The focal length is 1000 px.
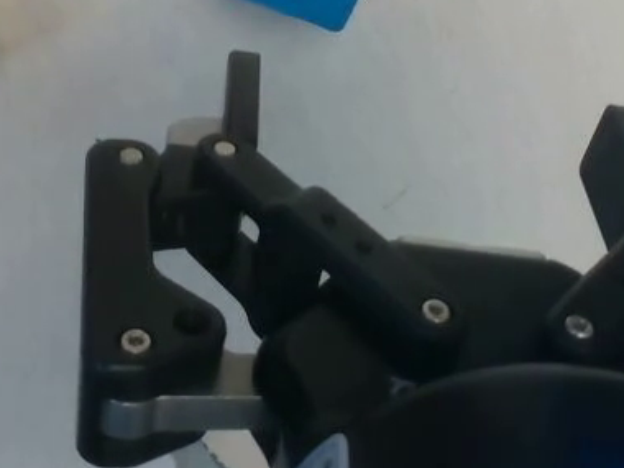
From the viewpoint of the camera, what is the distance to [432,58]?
1.421ft

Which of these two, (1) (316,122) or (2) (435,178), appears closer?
(1) (316,122)

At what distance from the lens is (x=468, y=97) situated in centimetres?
44.9

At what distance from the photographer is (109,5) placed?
0.397 m

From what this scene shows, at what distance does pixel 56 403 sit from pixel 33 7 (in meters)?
0.230

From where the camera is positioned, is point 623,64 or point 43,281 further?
point 43,281

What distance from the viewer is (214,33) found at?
0.411 metres

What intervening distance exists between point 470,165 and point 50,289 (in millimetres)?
211

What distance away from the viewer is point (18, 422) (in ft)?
1.775

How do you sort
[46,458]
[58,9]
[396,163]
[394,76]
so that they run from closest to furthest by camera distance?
[58,9] → [394,76] → [396,163] → [46,458]

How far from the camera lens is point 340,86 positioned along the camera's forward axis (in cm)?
43.6

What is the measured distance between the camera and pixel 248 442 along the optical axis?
1.879 ft

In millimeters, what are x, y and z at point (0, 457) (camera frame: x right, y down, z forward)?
(-173, 124, 557)

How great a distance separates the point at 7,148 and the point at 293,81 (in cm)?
12.7

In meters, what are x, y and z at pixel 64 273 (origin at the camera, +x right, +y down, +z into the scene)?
(-0.119, 0.019, 0.480)

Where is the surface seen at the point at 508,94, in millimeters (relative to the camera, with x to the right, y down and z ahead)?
(88, -63, 450)

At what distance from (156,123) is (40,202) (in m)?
0.067

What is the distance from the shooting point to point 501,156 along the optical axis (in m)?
0.472

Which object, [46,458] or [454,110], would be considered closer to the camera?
[454,110]

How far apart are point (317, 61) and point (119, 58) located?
3.27 inches

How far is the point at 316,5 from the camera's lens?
0.353 m

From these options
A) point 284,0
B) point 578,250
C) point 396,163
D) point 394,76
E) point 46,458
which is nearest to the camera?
point 284,0
